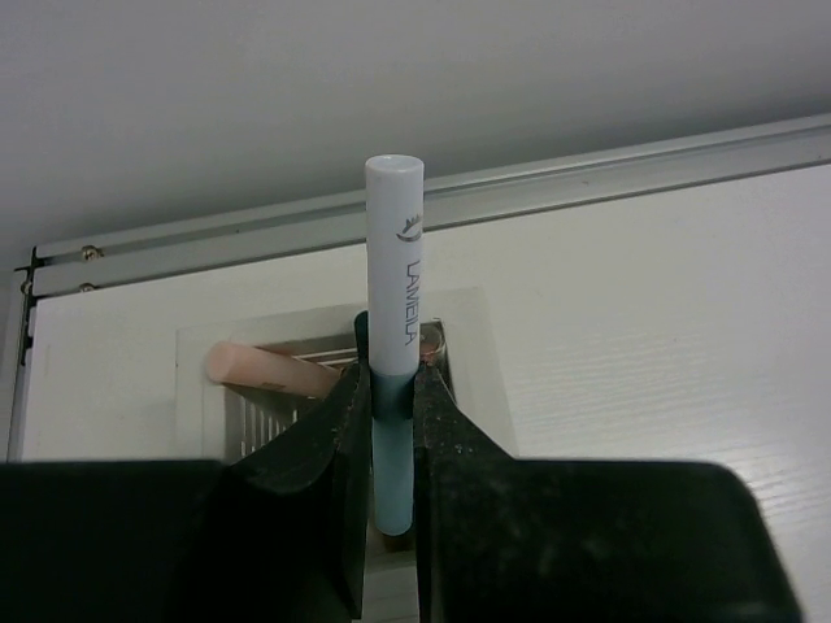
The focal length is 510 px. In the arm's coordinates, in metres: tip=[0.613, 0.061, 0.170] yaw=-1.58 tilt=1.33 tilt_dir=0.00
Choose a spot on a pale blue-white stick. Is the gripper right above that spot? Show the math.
Pale blue-white stick: at (394, 175)
Spot straight below the gripper: (397, 375)
Offset right in the picture ≈ 0.004 m
Offset up in the picture ≈ 0.023 m
Picture right, in the arm's axes = (cos(yaw), sin(yaw)) = (cos(-1.58), sin(-1.58)) = (-0.009, -1.000)
Picture up, in the arm's axes = (-sin(yaw), cos(yaw)) = (1.000, -0.009)
Move = offset right · picture right + offset up · picture up = 0.004 · (-0.009, -1.000) + 0.023 · (1.000, -0.009) = (0.023, -0.004) m
Goal = tip + move = (0.613, 0.061) + (0.023, -0.004) = (0.636, 0.057) m
Distance to move = √(0.023² + (-0.004)²) = 0.023 m
Lined up (within 0.02 m)? 0.023 ≥ 0.02, so no
